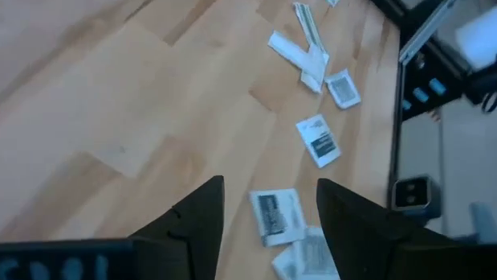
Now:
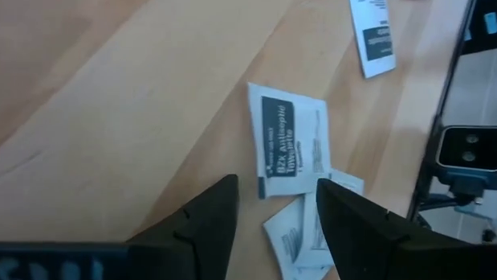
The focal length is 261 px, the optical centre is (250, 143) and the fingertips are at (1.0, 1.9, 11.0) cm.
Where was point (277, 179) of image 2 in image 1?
[273, 236]
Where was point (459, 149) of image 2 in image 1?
[405, 195]
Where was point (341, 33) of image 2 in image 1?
[296, 149]
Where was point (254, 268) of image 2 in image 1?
out of view
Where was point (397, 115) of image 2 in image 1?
[353, 182]
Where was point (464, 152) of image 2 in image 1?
[407, 197]
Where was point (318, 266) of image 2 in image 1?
out of view
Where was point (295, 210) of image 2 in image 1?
[289, 252]
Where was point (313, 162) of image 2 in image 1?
[293, 222]
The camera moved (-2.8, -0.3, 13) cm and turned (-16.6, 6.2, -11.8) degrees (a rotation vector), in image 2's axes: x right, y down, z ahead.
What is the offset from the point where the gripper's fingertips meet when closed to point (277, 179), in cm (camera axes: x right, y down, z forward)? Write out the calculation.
Match in image 1: (273, 236)
Lens distortion: small
With the camera's turn undone = (273, 236) rotated by (16.6, -6.2, 11.8) degrees = (233, 157)
Disparity in x = 233 - 277 = -44 px
Pixels from centre = 233 - 250 = -17 px
Depth = (focal length * move right - pixels from centre * move ahead) / disparity = (261 * (-2.8) - (-17) * 13) / (-44) = (-730.8 - (-221)) / (-44) = -509.8 / (-44) = 11.6 cm
Right of the camera = (x - centre x) * depth / focal length = (277 - 250) * 11.6 / 261 = 1.2 cm
Down from the camera = (y - centre y) * depth / focal length = (179 - 143) * 11.6 / 261 = 1.6 cm
Offset = (right, down, depth) - fingertips = (1.2, 1.6, 11.6) - (1.0, 1.9, 11.0) = (0.2, -0.3, 0.6) cm
If I closed now, would that point be between the fingertips? maybe
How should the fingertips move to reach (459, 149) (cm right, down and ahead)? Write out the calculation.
Match in image 1: (405, 195)
Lens distortion: small
With the camera's turn undone = (405, 195) rotated by (16.6, -6.2, 11.8) degrees = (360, 144)
Disparity in x = 360 - 459 = -99 px
Pixels from centre = 360 - 250 = 110 px
Depth = (focal length * move right - pixels from centre * move ahead) / disparity = (261 * (-2.8) - 110 * 13) / (-99) = (-730.8 - 1430) / (-99) = -2160.8 / (-99) = 21.8 cm
Right of the camera ~ 17.7 cm
Down from the camera ~ 0.5 cm
Offset = (right, down, depth) - fingertips = (17.7, 0.5, 21.8) - (1.0, 1.9, 11.0) = (16.7, -1.4, 10.8) cm
If I closed now, would that point be between the fingertips? no
